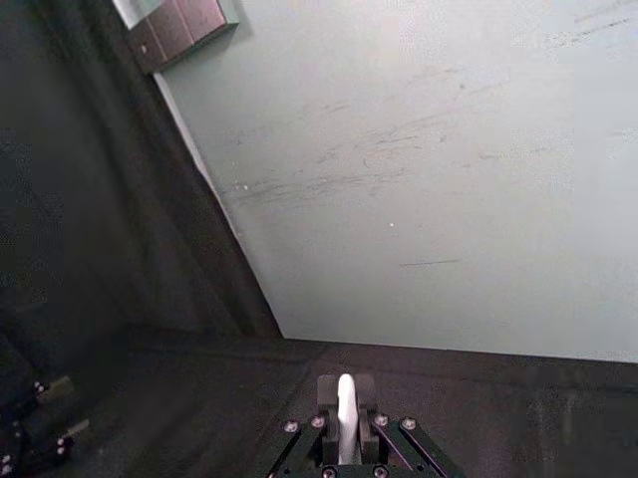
<question>Checking: how far is point (605, 453) from my camera right now? No need to be exact. Don't use digits.</question>
<answer>twenty-nine centimetres</answer>
<question>For this image, determine the depth of point (400, 400). No need to be exact. Don't use digits.</question>
<answer>forty-one centimetres</answer>
<question>how far is it point (400, 400) to point (574, 199)
No need to be exact. Don't use digits.</question>
<answer>forty-two centimetres</answer>
<question>Quick one: depth of point (513, 274)? No need to be exact. Don't use digits.</question>
<answer>seventy centimetres</answer>
<question>Where along the depth axis is point (574, 199), counting from the camera? No need to be exact. Don't use digits.</question>
<answer>fifty-nine centimetres</answer>
<question>Please identify which of point (325, 54) and point (342, 267) is nearest the camera.</question>
<answer>point (325, 54)</answer>
<question>What's the depth to point (71, 192)? No need to be exact. Don't use digits.</question>
<answer>eighty-one centimetres</answer>
<question>Now find how far point (342, 267) is from point (605, 453). No need to be exact. Don't use digits.</question>
<answer>sixty-two centimetres</answer>
